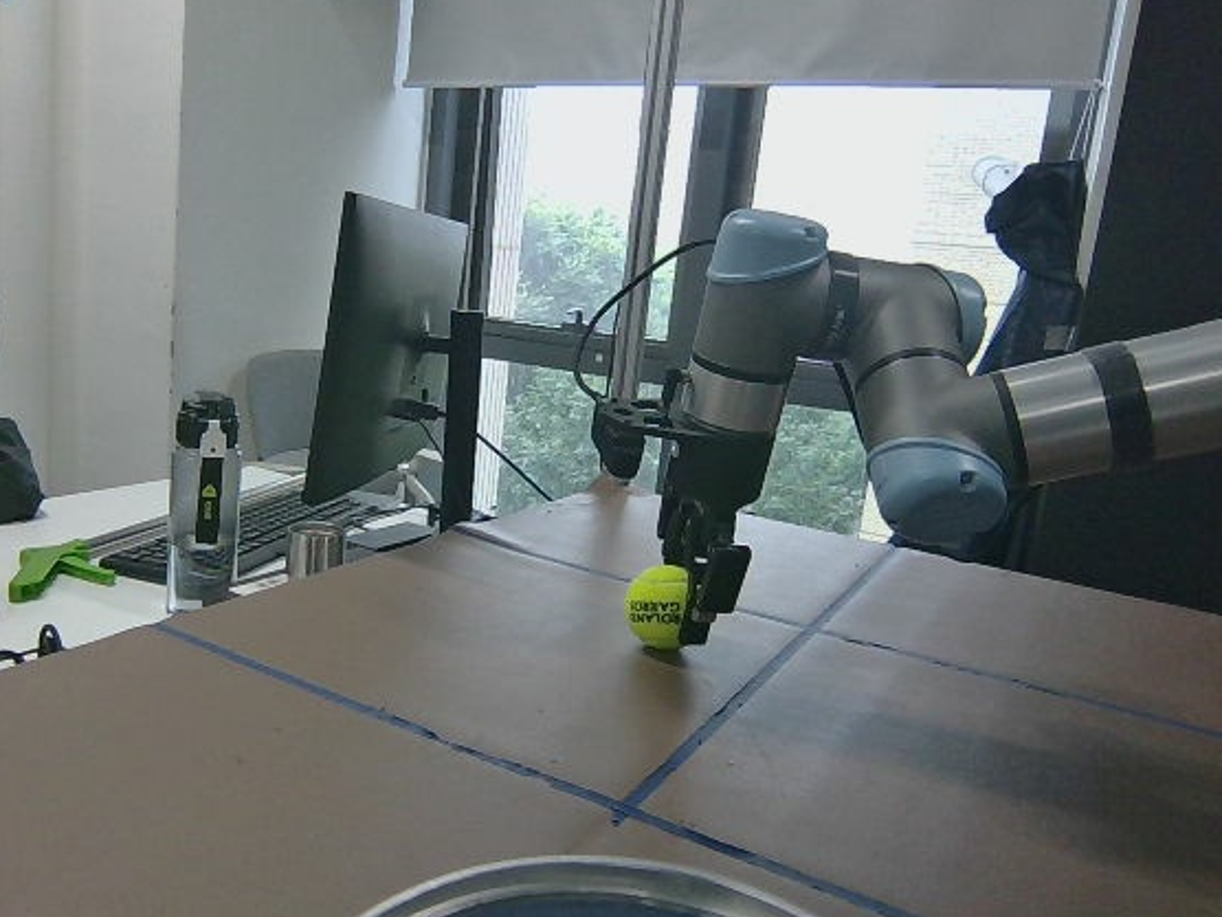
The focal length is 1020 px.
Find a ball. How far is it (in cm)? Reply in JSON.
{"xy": [658, 594], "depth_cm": 80.4}
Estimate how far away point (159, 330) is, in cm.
229.9
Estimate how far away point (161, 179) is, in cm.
224.4
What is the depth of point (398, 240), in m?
1.137
